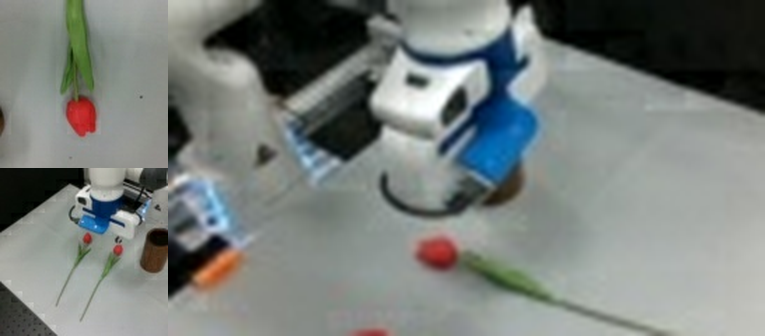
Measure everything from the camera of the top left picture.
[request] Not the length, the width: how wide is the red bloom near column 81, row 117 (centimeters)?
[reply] For the red bloom near column 81, row 117, the width is 3.1 centimeters.
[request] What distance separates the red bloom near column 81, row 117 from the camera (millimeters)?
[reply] Relative to the camera, the red bloom near column 81, row 117 sits at a depth of 228 millimeters.
